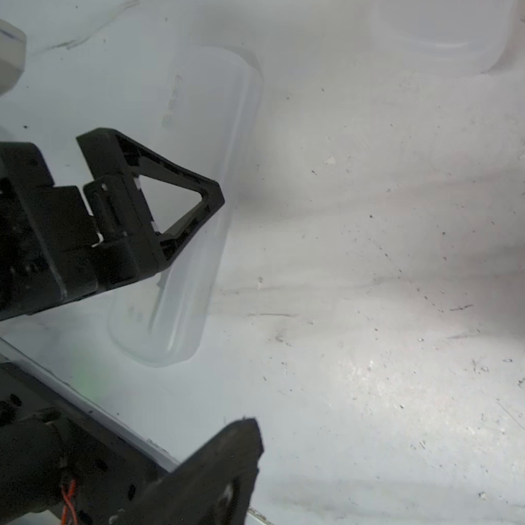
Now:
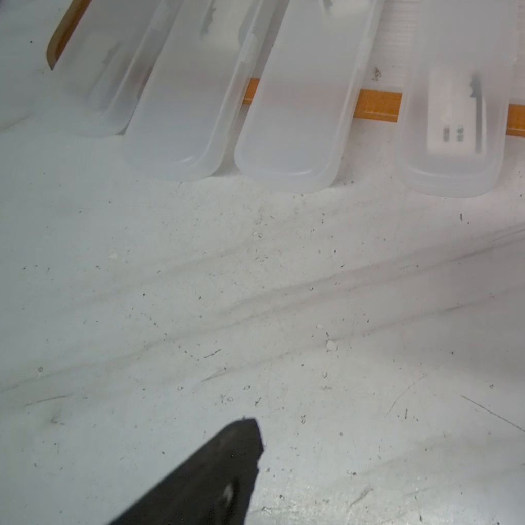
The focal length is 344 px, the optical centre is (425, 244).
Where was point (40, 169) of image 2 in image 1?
[237, 37]
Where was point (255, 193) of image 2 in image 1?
[522, 96]
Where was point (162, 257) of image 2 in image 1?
[392, 170]
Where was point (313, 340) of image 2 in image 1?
out of view
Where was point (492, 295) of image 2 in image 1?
out of view
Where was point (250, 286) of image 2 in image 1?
[514, 230]
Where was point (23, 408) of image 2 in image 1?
[248, 318]
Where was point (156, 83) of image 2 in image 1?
out of view
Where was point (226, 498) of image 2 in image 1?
on the gripper
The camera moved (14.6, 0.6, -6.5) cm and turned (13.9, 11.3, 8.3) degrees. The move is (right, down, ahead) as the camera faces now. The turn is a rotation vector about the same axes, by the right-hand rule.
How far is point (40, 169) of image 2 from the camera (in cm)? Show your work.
Same point in image 1: (237, 37)
Lens distortion: small, but non-square pixels can throw off triangulation
Depth by eye ≈ 31.5 cm
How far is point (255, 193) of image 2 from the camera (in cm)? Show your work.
Same point in image 1: (522, 96)
Lens distortion: small, but non-square pixels can throw off triangulation
Depth by eye ≈ 28.4 cm
